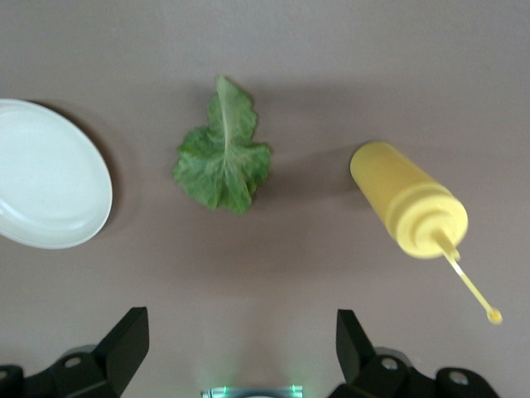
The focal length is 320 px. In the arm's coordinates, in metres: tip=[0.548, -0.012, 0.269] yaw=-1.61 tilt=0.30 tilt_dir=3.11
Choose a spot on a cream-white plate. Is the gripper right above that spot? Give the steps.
Cream-white plate: at (45, 177)
Going straight down, the gripper lands at: (255, 161)
Error right in the picture ≈ -0.278 m
Error up in the picture ≈ -0.018 m
Picture right, in the arm's axes = (cos(yaw), sin(yaw)) = (cos(-1.61), sin(-1.61)) = (-0.039, -0.999)
Picture up, in the arm's axes = (-sin(yaw), cos(yaw)) = (0.999, -0.039)
Move = error right × picture right + error up × picture up = -0.278 × (-0.039, -0.999) + (-0.018) × (0.999, -0.039) = (-0.007, 0.278) m
Goal = tip + move = (0.548, -0.012) + (-0.007, 0.278) = (0.541, 0.266) m
Distance to move = √((-0.007)² + 0.278²) = 0.278 m
Lined up (within 0.02 m)? 0.278 ≥ 0.02, so no
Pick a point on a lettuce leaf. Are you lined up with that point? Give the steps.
Lettuce leaf: at (222, 158)
Going straight down, the gripper lands at: (255, 161)
Error right in the picture ≈ -0.040 m
Error up in the picture ≈ 0.008 m
Picture right, in the arm's axes = (cos(yaw), sin(yaw)) = (cos(-1.61), sin(-1.61)) = (-0.039, -0.999)
Picture up, in the arm's axes = (-sin(yaw), cos(yaw)) = (0.999, -0.039)
Move = error right × picture right + error up × picture up = -0.040 × (-0.039, -0.999) + 0.008 × (0.999, -0.039) = (0.010, 0.040) m
Goal = tip + move = (0.548, -0.012) + (0.010, 0.040) = (0.558, 0.028) m
Distance to move = √(0.010² + 0.040²) = 0.041 m
Lined up (within 0.02 m)? 0.041 ≥ 0.02, so no
